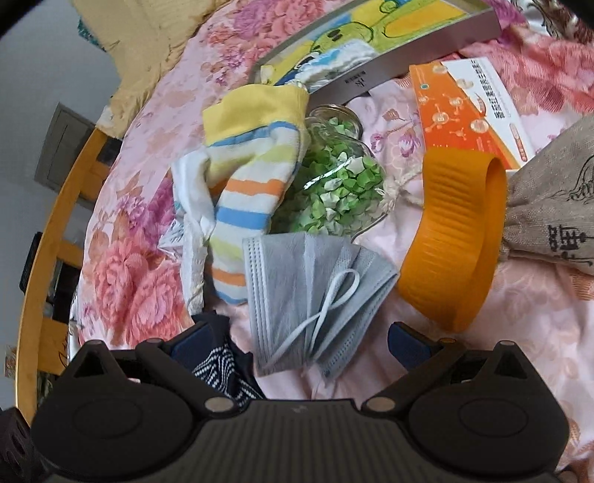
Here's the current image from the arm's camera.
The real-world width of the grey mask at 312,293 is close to 76 mm.
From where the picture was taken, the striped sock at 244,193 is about 183 mm away.
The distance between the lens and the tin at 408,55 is 206 mm.
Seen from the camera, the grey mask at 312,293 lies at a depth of 161 mm.
